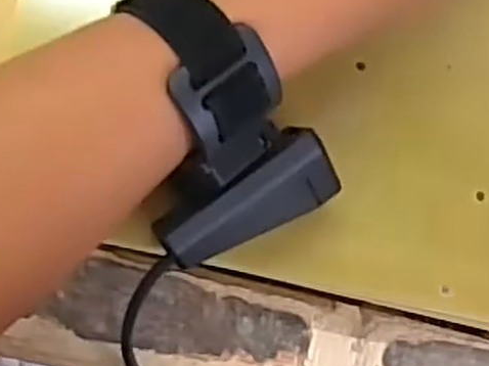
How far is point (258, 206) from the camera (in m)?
0.28
